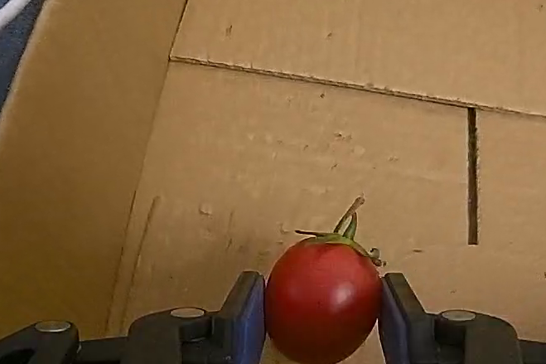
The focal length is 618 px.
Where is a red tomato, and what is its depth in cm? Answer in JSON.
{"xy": [322, 310], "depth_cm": 13.3}
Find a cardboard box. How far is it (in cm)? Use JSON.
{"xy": [77, 48], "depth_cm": 16.3}
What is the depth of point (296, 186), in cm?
23.8
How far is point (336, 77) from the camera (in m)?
0.26
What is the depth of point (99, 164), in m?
0.19
